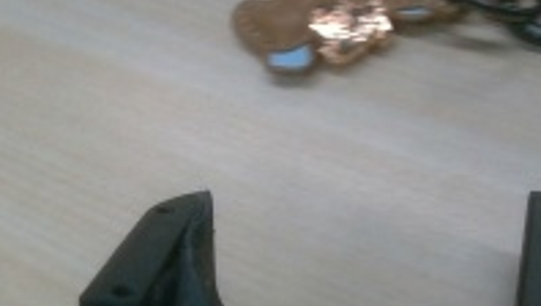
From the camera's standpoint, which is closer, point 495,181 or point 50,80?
point 495,181

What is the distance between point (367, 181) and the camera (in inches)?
5.19

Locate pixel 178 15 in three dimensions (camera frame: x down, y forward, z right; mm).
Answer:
(-37, 165, -24)

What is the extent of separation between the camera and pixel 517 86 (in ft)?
0.428

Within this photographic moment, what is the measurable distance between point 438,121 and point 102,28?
0.096 meters

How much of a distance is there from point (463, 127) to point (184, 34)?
0.077 m

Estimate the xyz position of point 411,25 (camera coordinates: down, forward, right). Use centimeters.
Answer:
(-3.0, 14.2, 3.4)

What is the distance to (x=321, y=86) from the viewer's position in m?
0.144

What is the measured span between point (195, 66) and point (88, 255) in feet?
0.177

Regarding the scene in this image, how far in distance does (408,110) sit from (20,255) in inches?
3.97

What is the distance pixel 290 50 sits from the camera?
146mm

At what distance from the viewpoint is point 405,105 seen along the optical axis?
0.447ft

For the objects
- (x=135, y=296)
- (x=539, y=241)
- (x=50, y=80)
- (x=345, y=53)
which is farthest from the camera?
(x=50, y=80)

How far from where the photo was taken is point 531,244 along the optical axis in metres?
0.090

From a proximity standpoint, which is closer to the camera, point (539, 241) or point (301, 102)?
point (539, 241)

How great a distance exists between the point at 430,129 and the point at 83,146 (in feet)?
0.287

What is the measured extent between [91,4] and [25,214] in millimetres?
62

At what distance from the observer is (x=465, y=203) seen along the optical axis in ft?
0.406

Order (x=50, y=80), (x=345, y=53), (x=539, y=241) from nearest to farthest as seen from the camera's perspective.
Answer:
(x=539, y=241) < (x=345, y=53) < (x=50, y=80)

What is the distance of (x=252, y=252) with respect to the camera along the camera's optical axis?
0.133 meters

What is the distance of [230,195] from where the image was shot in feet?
0.460

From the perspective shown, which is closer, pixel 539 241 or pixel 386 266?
pixel 539 241

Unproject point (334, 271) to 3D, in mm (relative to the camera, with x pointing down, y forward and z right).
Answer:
(26, 126, 14)
